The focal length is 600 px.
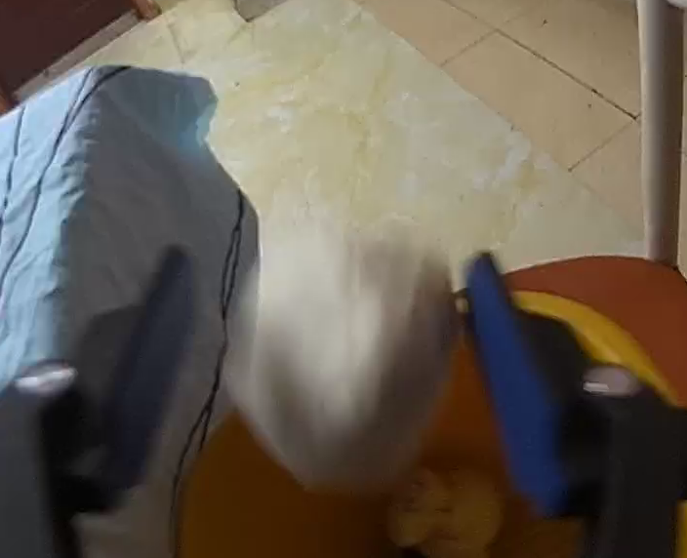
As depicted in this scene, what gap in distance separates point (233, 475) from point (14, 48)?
8.601 feet

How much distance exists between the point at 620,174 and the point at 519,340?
108.5 cm

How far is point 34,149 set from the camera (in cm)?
30.8

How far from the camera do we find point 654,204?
441mm

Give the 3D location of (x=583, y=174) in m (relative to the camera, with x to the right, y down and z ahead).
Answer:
(0.460, -0.183, 1.077)

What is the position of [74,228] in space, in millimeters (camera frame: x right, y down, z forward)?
(-123, -18, 258)

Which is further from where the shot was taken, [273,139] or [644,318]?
[273,139]

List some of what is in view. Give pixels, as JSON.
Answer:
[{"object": "wad", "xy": [346, 375]}]

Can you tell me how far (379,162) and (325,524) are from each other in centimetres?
104.2

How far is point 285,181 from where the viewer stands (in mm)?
1396

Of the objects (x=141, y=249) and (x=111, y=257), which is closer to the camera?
(x=111, y=257)

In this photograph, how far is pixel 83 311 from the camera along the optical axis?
23.6cm

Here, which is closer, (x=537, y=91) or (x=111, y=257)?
(x=111, y=257)

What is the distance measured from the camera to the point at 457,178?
3.933 ft

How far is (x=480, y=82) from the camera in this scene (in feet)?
4.369

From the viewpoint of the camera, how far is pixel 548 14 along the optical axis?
1357mm

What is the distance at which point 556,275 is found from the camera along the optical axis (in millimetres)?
526

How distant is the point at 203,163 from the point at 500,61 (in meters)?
1.108
